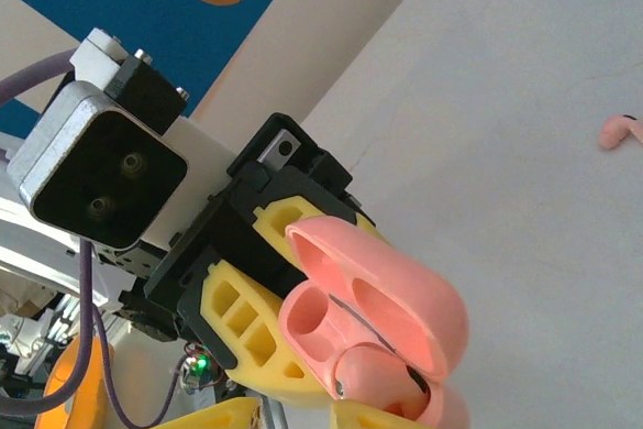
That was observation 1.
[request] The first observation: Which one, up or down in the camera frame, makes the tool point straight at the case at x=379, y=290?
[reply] up
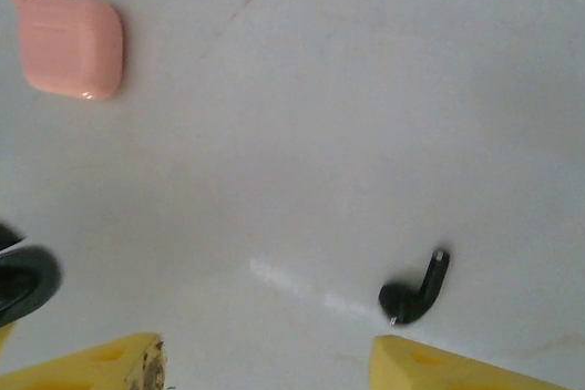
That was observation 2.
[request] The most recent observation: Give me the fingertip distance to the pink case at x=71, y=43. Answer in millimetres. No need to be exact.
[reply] 164
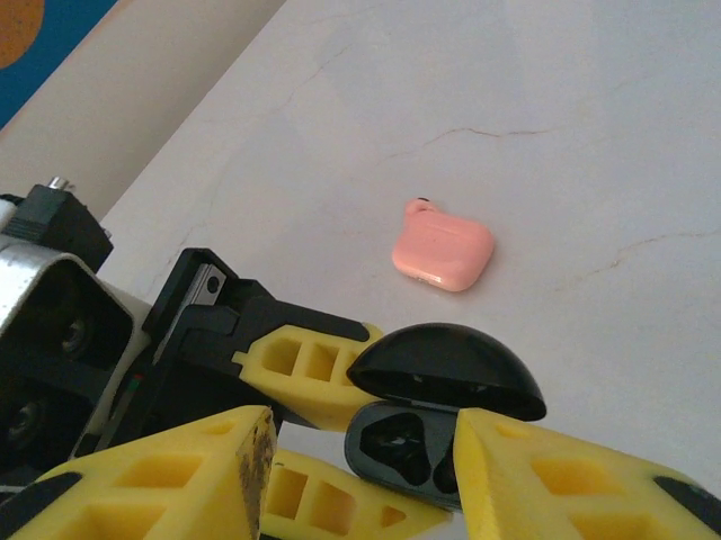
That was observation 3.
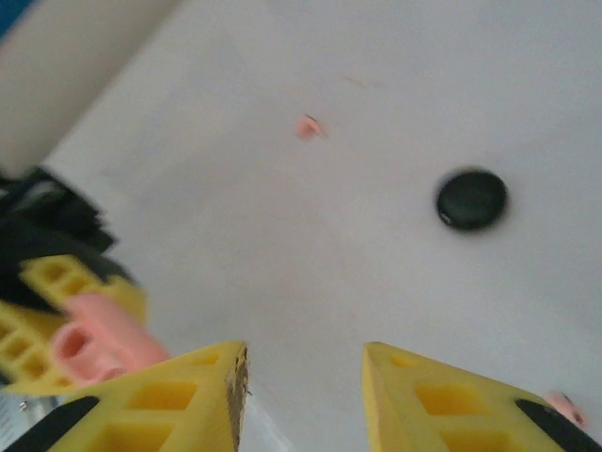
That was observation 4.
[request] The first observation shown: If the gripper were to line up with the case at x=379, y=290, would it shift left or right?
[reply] right
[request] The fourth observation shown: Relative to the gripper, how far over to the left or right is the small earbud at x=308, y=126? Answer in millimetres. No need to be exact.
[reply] right 4
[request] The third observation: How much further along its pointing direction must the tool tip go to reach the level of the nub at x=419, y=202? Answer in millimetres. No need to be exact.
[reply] 215
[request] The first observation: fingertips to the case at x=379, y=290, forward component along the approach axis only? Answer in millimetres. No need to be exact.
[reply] 14
